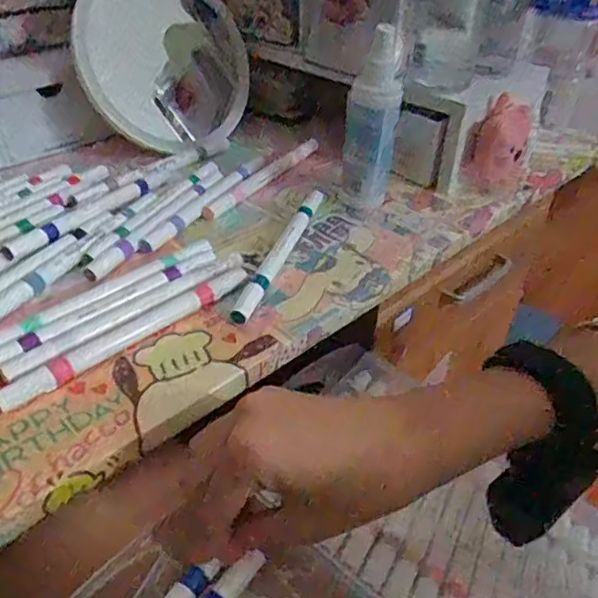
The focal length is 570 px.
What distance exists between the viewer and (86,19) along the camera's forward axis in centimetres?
71.6

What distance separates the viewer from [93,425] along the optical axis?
0.945ft

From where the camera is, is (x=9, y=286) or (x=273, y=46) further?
(x=273, y=46)

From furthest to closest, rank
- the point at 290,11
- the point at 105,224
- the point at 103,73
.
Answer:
the point at 103,73
the point at 290,11
the point at 105,224

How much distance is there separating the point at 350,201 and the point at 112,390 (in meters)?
0.25

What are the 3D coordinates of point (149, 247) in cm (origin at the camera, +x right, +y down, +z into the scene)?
(-10.7, -3.7, 40.8)

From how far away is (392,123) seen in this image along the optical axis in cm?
43.7

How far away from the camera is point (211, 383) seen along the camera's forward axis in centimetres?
31.7

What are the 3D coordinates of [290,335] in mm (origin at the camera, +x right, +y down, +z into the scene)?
(-5, 22, 347)

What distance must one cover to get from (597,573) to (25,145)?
58.0 cm

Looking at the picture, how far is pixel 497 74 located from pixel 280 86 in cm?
21.5

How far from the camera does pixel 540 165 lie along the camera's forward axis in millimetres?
539

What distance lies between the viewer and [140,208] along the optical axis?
0.44 m

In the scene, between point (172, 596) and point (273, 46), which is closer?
point (172, 596)

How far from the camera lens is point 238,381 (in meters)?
0.32

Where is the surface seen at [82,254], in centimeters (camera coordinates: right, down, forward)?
(-14.9, -3.1, 39.3)

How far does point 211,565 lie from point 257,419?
92 mm

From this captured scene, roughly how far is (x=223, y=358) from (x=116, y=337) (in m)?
0.06

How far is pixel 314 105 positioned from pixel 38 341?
377mm

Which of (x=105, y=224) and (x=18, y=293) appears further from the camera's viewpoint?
(x=105, y=224)

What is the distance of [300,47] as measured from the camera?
0.53 meters

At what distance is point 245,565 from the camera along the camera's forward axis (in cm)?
28.6

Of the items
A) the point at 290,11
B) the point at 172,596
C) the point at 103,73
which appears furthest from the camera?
the point at 103,73
